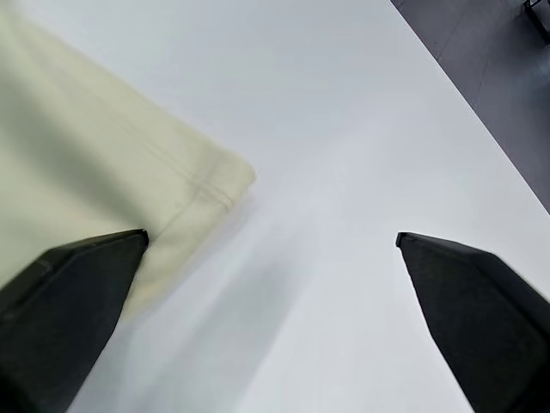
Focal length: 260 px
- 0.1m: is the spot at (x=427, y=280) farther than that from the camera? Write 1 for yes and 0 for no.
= 0
